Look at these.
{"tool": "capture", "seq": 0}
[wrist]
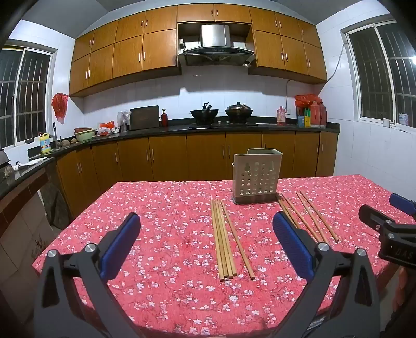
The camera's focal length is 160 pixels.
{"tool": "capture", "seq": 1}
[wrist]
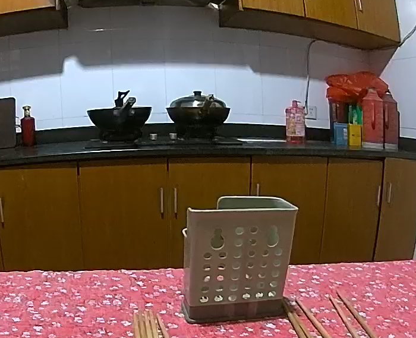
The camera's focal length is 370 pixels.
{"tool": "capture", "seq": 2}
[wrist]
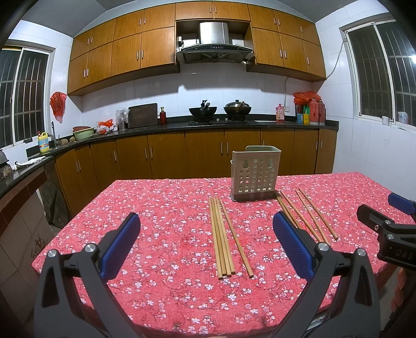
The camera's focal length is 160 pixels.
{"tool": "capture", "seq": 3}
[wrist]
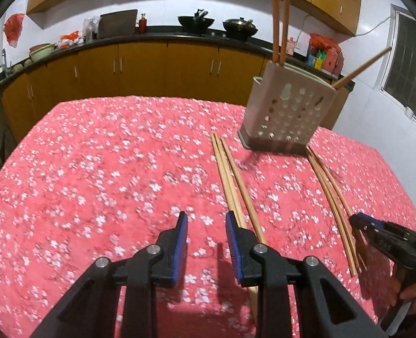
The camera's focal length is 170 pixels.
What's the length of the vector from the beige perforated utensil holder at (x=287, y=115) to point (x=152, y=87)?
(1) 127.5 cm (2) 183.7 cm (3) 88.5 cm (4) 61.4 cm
1
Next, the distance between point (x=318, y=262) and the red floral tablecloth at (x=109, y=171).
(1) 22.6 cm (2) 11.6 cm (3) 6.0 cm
1
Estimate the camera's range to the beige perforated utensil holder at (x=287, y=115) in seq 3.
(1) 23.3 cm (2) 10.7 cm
1
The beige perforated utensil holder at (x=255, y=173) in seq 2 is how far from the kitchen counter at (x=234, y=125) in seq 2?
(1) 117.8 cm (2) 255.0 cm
1
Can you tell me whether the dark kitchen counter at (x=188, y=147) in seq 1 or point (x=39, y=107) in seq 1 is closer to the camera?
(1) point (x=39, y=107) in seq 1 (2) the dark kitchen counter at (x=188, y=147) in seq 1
2
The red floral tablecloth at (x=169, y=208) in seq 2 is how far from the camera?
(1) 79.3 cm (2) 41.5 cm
2
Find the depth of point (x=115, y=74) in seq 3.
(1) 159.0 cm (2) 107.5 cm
2
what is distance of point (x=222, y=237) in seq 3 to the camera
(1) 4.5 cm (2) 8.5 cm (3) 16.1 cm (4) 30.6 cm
3
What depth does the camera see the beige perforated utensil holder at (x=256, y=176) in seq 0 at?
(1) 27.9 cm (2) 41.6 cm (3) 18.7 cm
2
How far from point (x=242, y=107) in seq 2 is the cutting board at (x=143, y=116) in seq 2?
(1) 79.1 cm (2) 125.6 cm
2
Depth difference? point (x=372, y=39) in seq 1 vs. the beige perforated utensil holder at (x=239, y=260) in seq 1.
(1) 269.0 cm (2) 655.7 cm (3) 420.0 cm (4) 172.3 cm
4
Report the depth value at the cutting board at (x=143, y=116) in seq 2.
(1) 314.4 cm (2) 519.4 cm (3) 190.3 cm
3
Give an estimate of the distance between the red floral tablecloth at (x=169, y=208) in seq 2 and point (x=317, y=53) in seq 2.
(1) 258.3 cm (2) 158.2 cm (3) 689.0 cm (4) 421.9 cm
1
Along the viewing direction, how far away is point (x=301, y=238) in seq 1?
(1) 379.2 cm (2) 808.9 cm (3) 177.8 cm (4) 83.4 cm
3
